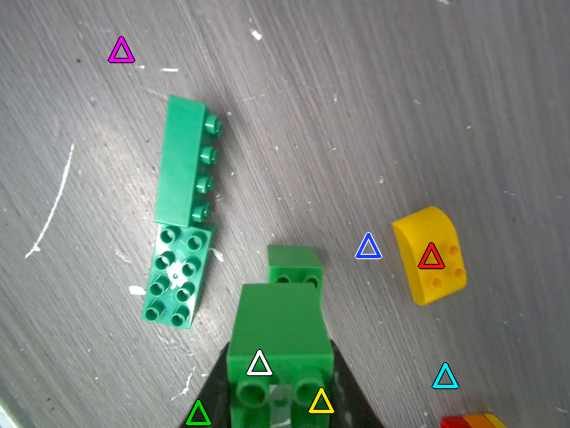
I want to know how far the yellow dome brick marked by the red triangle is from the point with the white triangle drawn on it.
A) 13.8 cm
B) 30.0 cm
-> A)
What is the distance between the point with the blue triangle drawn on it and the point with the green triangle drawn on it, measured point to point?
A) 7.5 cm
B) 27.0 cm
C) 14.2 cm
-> C)
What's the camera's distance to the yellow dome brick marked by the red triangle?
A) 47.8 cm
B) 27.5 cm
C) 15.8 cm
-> C)
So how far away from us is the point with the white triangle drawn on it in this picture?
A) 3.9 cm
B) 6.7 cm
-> B)
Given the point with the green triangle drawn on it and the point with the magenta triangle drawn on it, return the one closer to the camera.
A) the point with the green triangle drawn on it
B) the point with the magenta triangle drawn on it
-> A)
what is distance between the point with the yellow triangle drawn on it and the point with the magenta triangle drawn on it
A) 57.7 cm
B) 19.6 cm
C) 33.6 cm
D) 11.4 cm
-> B)
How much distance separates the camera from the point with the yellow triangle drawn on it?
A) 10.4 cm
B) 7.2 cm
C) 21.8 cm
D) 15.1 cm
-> B)
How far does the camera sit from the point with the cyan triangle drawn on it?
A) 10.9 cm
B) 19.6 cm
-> B)
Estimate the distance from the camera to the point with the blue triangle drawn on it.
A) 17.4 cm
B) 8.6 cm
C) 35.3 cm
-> A)
